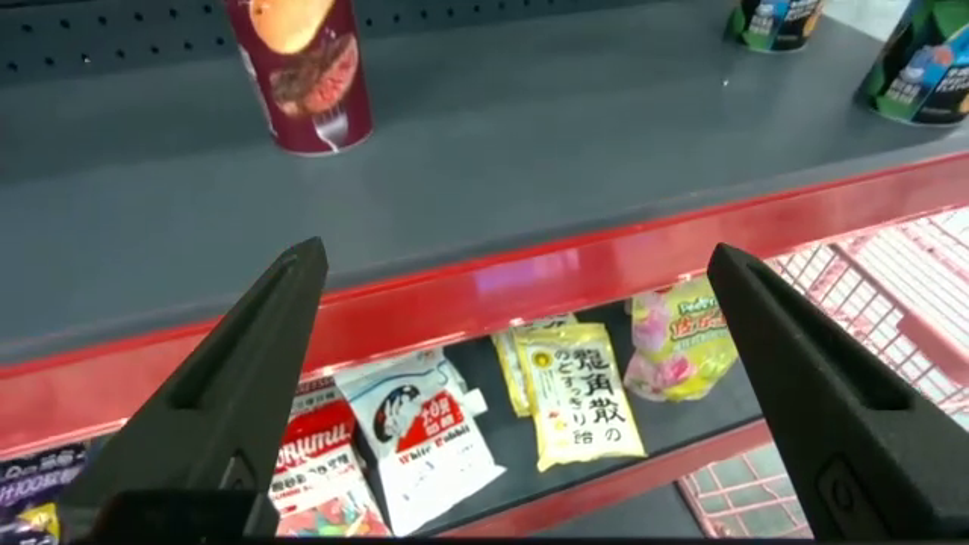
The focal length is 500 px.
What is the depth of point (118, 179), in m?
0.301
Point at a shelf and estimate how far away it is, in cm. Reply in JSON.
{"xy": [529, 280], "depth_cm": 25.5}
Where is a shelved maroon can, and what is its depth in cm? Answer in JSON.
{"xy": [311, 76], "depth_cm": 27.6}
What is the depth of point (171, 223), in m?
0.269
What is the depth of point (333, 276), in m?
0.236
